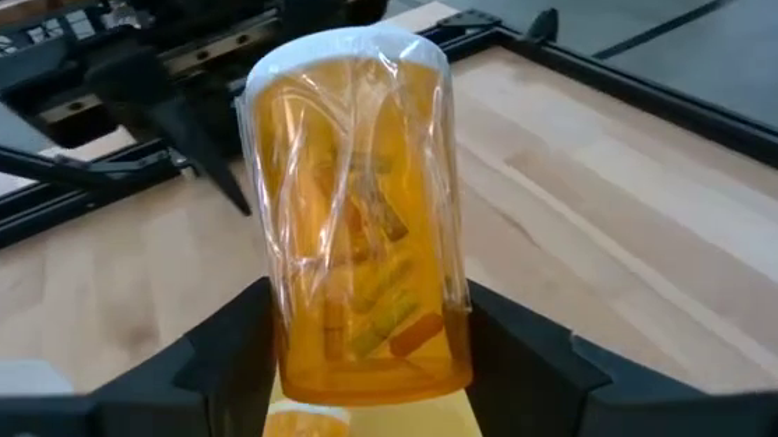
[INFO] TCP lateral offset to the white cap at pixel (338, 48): left: 9 mm
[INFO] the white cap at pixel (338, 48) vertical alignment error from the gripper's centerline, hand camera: up: 56 mm
